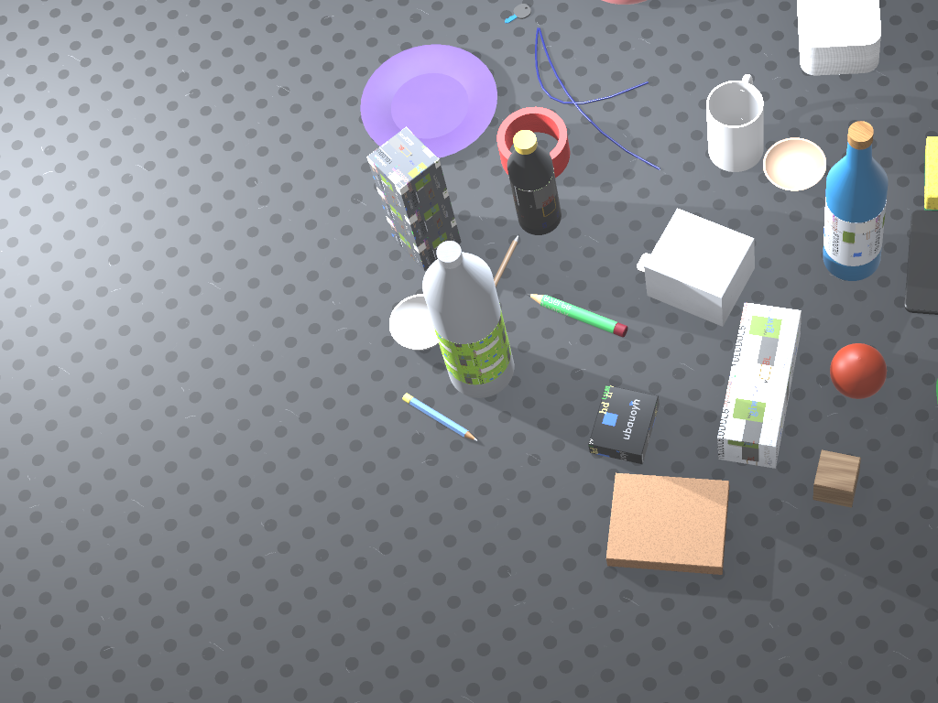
What's the distance to the bottle @ <855, 209> from the camera position? A rough figure will do.
Somewhere near 2.5 m.
What distance is the box @ <414, 197> from the camera at? A rough figure will do.
Close to 2.6 m.
Estimate the camera's range to the spot at pixel <747, 389>. A rough figure will do.
The spot at pixel <747, 389> sits about 2.5 m away.
